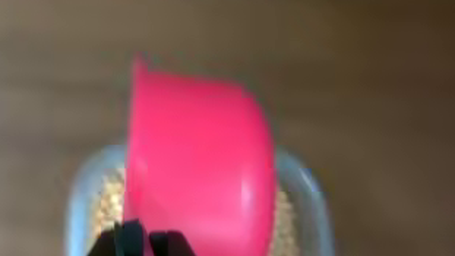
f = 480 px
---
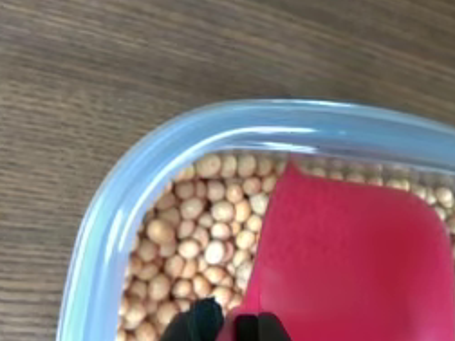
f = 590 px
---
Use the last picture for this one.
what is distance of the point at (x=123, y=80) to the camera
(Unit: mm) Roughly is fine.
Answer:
200 mm
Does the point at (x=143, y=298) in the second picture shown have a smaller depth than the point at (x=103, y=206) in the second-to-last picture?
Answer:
Yes
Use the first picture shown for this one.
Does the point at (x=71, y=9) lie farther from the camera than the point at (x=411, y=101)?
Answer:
No
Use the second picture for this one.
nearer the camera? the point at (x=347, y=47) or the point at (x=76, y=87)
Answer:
The point at (x=76, y=87)
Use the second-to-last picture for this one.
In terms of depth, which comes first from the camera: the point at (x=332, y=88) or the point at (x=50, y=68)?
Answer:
The point at (x=50, y=68)
